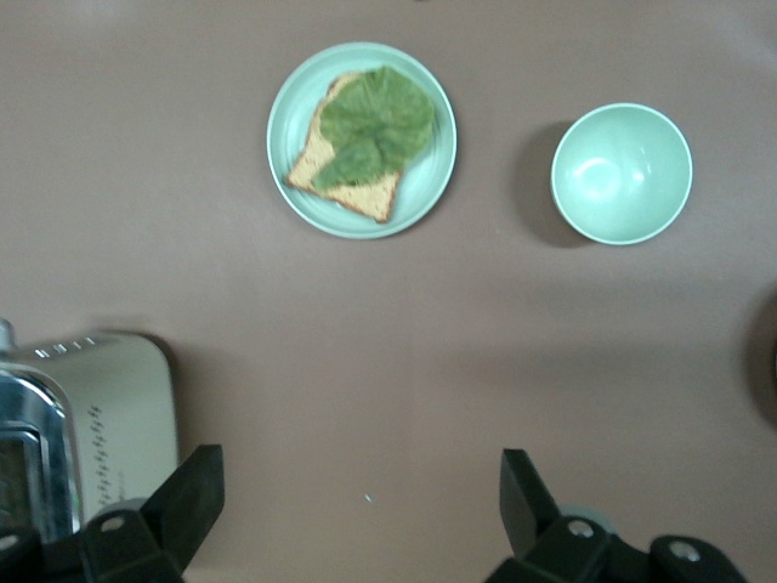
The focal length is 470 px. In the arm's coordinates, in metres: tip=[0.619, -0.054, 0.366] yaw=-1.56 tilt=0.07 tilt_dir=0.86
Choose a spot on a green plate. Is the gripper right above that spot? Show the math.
Green plate: pixel (427, 175)
Where the gripper would land: (399, 337)
Offset right in the image ≈ 0.035 m
Offset up in the image ≈ 0.177 m
Image right, in the arm's axes = (cos(yaw), sin(yaw)) = (cos(-1.56), sin(-1.56)) = (0.011, -1.000)
Image up, in the arm's axes = (-sin(yaw), cos(yaw)) = (1.000, 0.011)
Move = offset right × image right + offset up × image up = 0.035 × (0.011, -1.000) + 0.177 × (1.000, 0.011) = (0.177, -0.033) m
New position = tip + move = (0.619, -0.054) + (0.177, -0.033) = (0.796, -0.087) m
Distance to move = √(0.177² + (-0.033)²) = 0.180 m
Lined up (within 0.02 m)? 0.180 ≥ 0.02, so no
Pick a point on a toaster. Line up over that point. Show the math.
Toaster: pixel (88, 413)
Where the gripper would land: (399, 337)
Offset right in the image ≈ -0.260 m
Offset up in the image ≈ -0.041 m
Image right, in the arm's axes = (cos(yaw), sin(yaw)) = (cos(-1.56), sin(-1.56)) = (0.011, -1.000)
Image up, in the arm's axes = (-sin(yaw), cos(yaw)) = (1.000, 0.011)
Move = offset right × image right + offset up × image up = -0.260 × (0.011, -1.000) + (-0.041) × (1.000, 0.011) = (-0.044, 0.260) m
New position = tip + move = (0.619, -0.054) + (-0.044, 0.260) = (0.575, 0.206) m
Distance to move = √((-0.044)² + 0.260²) = 0.264 m
Lined up before moving (within 0.02 m)? 0.264 ≥ 0.02, so no
